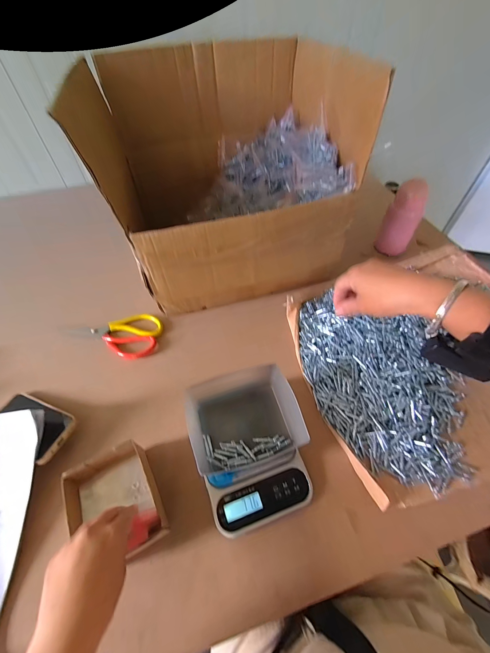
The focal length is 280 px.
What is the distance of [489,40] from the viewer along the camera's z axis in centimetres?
116.4

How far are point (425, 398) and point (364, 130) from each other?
474mm

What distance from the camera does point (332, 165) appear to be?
0.546 meters

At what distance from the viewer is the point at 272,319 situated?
2.060ft

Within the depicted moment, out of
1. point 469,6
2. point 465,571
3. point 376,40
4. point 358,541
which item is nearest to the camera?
point 358,541

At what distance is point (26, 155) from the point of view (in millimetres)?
854

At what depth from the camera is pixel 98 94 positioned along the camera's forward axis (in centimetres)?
53.3

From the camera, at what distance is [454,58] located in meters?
1.302

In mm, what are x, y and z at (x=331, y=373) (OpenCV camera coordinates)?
(159, 86, 507)

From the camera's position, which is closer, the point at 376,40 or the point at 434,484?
the point at 434,484

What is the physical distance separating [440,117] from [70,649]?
2.233m

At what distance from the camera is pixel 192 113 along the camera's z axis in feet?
2.066

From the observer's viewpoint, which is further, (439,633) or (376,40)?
(376,40)

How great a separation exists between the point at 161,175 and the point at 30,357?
51.3 centimetres

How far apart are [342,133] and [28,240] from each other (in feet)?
2.417

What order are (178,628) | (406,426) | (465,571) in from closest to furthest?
(178,628)
(406,426)
(465,571)

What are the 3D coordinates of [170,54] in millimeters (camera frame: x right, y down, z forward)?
(-147, -540, 546)

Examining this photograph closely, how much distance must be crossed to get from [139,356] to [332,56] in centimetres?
65.8

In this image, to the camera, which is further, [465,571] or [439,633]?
[465,571]

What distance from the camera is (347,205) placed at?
20.15 inches

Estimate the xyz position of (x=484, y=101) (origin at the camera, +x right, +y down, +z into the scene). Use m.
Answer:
(1.120, -1.050, 1.288)

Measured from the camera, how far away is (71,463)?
43.2 centimetres

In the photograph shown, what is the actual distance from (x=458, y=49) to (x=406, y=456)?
73.40 inches
